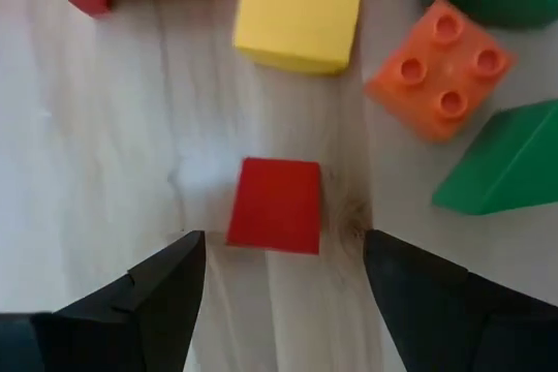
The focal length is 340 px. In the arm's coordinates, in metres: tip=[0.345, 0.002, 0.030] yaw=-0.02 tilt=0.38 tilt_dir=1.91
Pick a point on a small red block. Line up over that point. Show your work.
Small red block: pixel (276, 221)
Where the gripper would land: (284, 247)
Gap right in the picture ≈ -0.003 m
Gap up in the picture ≈ 0.008 m
Picture right, in the arm's axes = (cos(yaw), sin(yaw)) = (cos(-0.02), sin(-0.02)) = (1.000, -0.020)
Picture up, in the arm's axes = (-sin(yaw), cos(yaw)) = (0.020, 1.000)
Move = gap right * picture right + gap up * picture up = -0.003 * (1.000, -0.020) + 0.008 * (0.020, 1.000) = (-0.003, 0.008) m
New position = tip + move = (0.345, 0.002) + (-0.003, 0.008) = (0.342, 0.010) m
Distance to move = sqrt((-0.003)^2 + 0.008^2) = 0.009 m
Lined up to begin with (within 0.02 m)? 0.009 < 0.02, so yes
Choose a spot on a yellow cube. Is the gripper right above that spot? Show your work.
Yellow cube: pixel (295, 32)
Where the gripper would land: (284, 247)
Gap right in the picture ≈ 0.004 m
Gap up in the picture ≈ 0.069 m
Picture right, in the arm's axes = (cos(yaw), sin(yaw)) = (cos(-0.02), sin(-0.02)) = (1.000, -0.020)
Picture up, in the arm's axes = (-sin(yaw), cos(yaw)) = (0.020, 1.000)
Move = gap right * picture right + gap up * picture up = 0.004 * (1.000, -0.020) + 0.069 * (0.020, 1.000) = (0.005, 0.069) m
New position = tip + move = (0.345, 0.002) + (0.005, 0.069) = (0.350, 0.071) m
Distance to move = sqrt(0.005^2 + 0.069^2) = 0.069 m
Lined up (within 0.02 m)? 0.069 >= 0.02, so no
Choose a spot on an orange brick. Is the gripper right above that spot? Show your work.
Orange brick: pixel (432, 83)
Where the gripper would land: (284, 247)
Gap right in the picture ≈ 0.047 m
Gap up in the picture ≈ 0.052 m
Picture right, in the arm's axes = (cos(yaw), sin(yaw)) = (cos(-0.02), sin(-0.02)) = (1.000, -0.020)
Picture up, in the arm's axes = (-sin(yaw), cos(yaw)) = (0.020, 1.000)
Move = gap right * picture right + gap up * picture up = 0.047 * (1.000, -0.020) + 0.052 * (0.020, 1.000) = (0.048, 0.051) m
New position = tip + move = (0.345, 0.002) + (0.048, 0.051) = (0.393, 0.053) m
Distance to move = sqrt(0.048^2 + 0.051^2) = 0.070 m
Lined up (within 0.02 m)? 0.070 >= 0.02, so no
